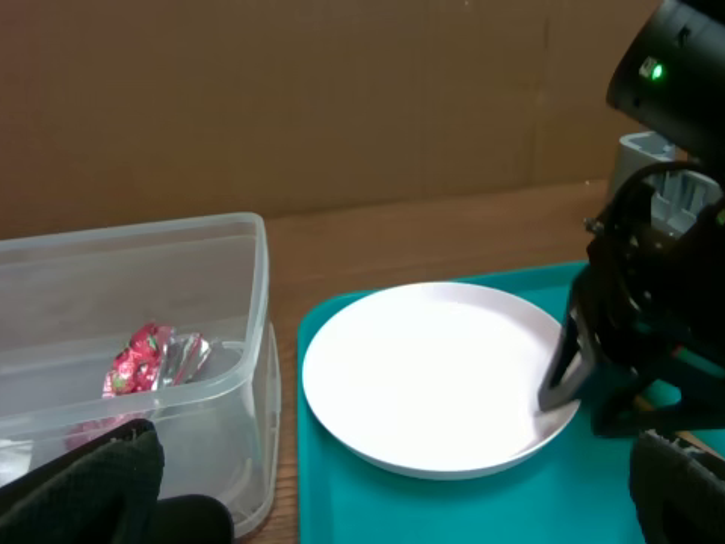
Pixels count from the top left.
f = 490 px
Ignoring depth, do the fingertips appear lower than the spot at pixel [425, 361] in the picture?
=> Yes.
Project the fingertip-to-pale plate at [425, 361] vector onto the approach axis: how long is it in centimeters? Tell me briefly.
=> Roughly 21.8 cm ahead of the tips.
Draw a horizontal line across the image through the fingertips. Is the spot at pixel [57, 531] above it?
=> No.
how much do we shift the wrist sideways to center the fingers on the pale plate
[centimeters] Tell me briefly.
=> I'd say 1.9 cm right.
